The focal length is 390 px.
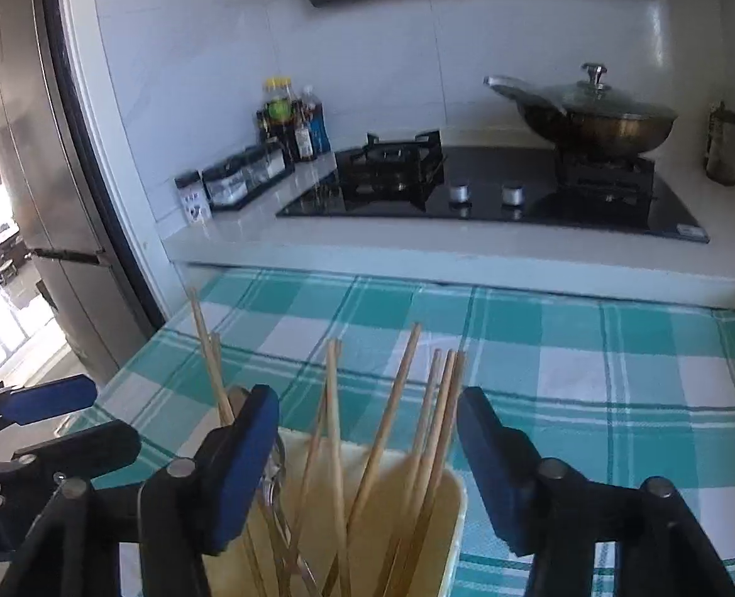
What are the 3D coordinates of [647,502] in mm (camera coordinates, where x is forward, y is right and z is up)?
(62, 64, -47)

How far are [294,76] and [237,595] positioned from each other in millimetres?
1188

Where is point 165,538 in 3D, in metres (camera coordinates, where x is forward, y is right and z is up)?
(0.056, -0.039, -0.046)

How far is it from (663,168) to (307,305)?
2.795ft

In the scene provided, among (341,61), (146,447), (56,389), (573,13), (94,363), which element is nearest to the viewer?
(56,389)

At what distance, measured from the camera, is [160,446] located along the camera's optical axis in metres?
0.38

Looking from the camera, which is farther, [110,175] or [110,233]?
[110,233]

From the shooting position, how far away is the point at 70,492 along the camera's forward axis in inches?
2.40

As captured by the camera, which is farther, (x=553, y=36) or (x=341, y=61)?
(x=341, y=61)

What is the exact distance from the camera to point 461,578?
9.16 inches

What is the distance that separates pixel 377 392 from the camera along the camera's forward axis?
409mm

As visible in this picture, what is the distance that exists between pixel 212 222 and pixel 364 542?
715 mm

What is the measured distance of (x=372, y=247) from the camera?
555 mm

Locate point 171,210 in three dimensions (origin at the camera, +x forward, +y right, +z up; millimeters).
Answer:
(748, -426, 189)

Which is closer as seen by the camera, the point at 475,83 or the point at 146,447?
the point at 146,447

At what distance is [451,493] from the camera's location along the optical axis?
0.18 metres

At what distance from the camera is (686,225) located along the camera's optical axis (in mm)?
454

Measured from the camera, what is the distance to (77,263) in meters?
0.89

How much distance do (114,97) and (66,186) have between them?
303mm

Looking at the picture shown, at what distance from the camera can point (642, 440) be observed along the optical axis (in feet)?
0.93

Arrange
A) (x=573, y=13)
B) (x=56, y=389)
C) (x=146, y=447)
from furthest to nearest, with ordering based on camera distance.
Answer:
1. (x=573, y=13)
2. (x=146, y=447)
3. (x=56, y=389)

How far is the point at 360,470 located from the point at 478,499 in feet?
0.47

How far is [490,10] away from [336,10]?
0.42m
